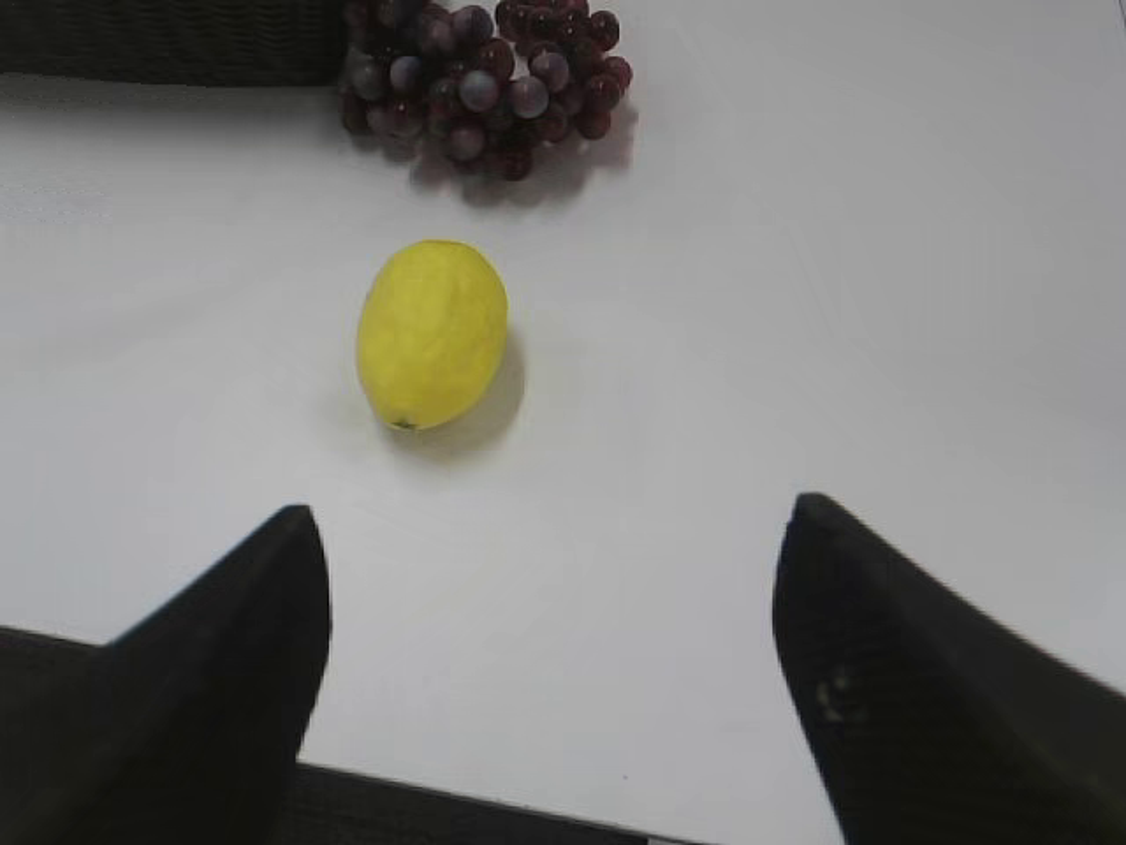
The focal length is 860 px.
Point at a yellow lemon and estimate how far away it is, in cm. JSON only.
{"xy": [435, 312], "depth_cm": 32.1}
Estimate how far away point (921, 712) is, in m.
0.08
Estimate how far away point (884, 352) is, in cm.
39.6
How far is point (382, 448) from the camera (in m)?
0.35
